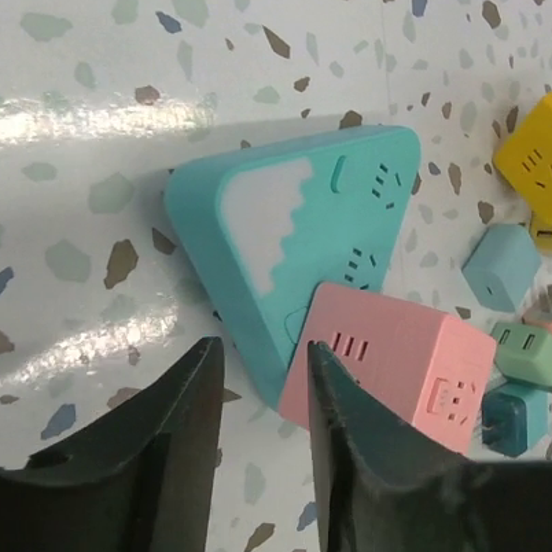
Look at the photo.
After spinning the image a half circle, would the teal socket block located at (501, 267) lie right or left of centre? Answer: Left
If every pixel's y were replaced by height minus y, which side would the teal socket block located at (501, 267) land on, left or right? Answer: Right
